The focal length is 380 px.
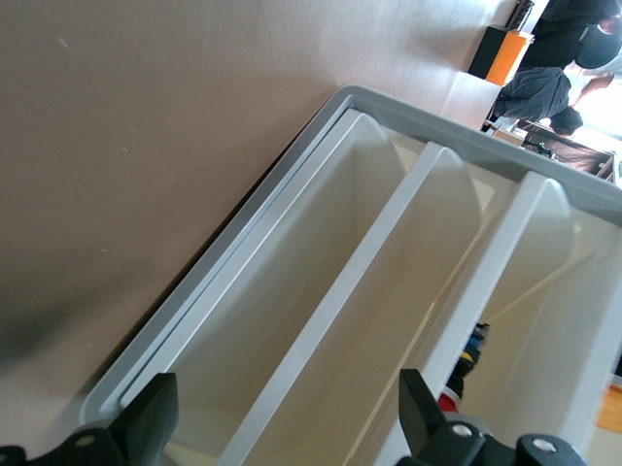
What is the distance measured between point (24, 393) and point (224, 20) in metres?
0.19

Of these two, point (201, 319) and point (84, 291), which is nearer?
point (84, 291)

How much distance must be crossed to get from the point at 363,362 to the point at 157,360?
0.34m

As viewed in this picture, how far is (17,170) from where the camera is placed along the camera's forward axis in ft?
0.40

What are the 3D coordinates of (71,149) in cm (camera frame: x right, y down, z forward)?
(-8.8, -3.2, 13.5)

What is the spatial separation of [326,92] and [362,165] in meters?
0.07

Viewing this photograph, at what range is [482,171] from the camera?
10.27 inches

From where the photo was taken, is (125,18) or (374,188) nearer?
(125,18)

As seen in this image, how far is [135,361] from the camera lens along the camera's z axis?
0.666 feet

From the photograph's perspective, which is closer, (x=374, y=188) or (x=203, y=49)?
(x=203, y=49)

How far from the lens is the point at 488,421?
0.26 metres

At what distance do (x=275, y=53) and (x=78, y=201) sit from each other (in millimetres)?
124

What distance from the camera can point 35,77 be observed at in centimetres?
11.5

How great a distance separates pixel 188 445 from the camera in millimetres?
215

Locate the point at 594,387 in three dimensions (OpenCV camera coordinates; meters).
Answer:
(0.137, 0.074, 0.183)

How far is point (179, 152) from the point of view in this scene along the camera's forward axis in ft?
0.59

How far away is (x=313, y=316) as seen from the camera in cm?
20.8
